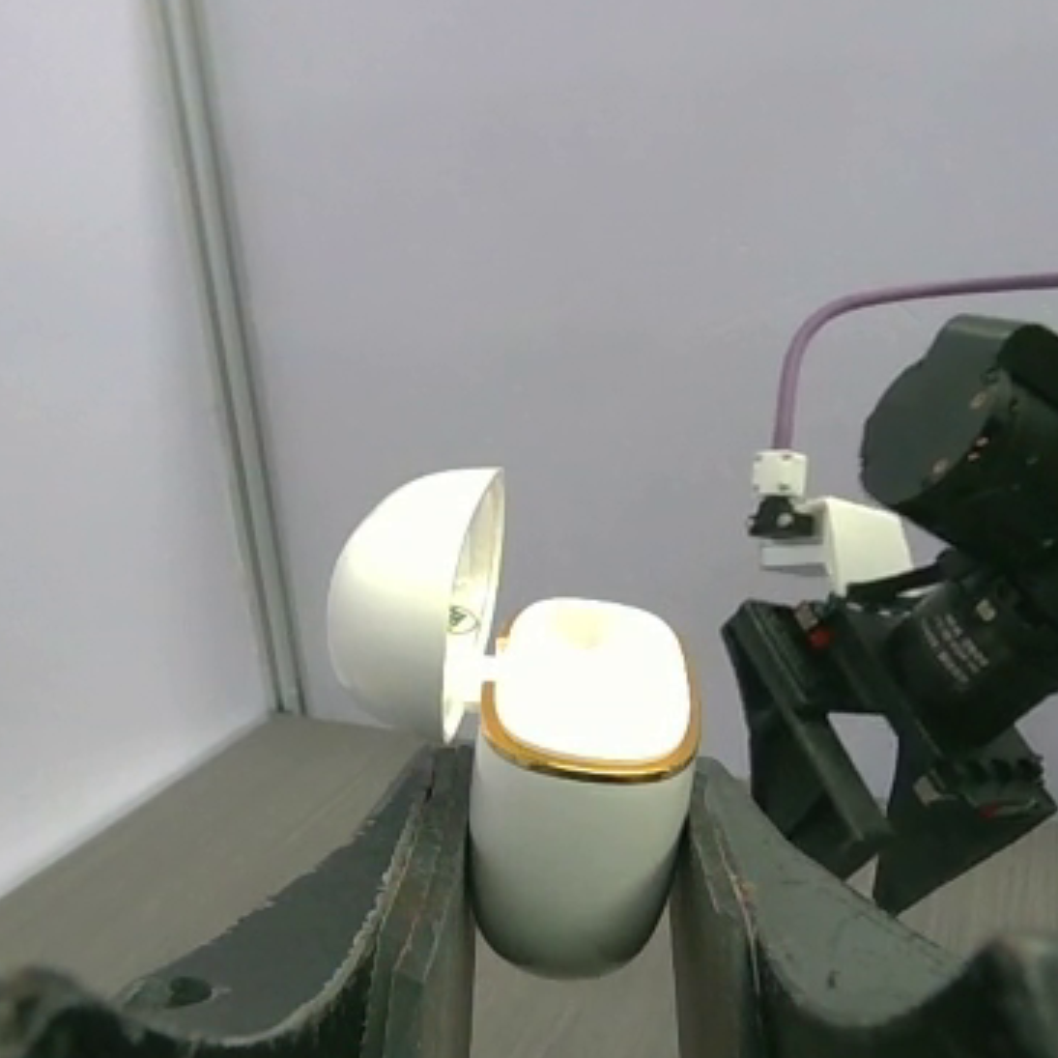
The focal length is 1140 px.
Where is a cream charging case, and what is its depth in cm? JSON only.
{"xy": [581, 702], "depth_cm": 11.2}
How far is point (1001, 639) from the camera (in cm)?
39.0
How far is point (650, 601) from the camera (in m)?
0.89
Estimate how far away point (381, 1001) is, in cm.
7.3
